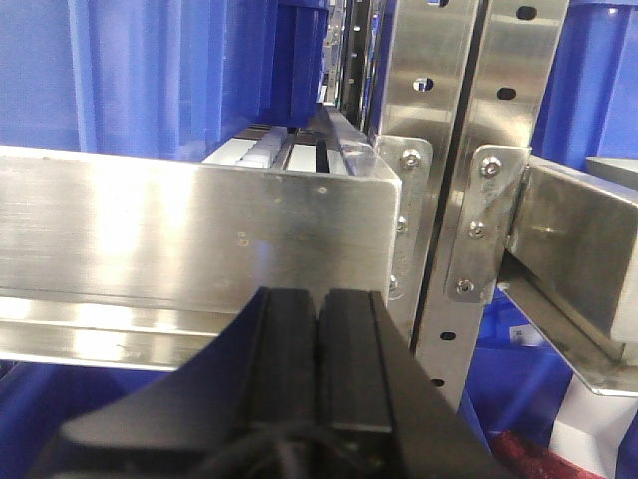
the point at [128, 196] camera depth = 207 millimetres
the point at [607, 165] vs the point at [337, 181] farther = the point at [607, 165]
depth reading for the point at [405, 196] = 361 millimetres
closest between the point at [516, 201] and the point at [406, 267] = the point at [516, 201]
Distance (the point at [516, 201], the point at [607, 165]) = 74 millimetres
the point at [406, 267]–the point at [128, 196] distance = 240 millimetres
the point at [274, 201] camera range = 203 millimetres
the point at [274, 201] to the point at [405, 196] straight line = 180 millimetres
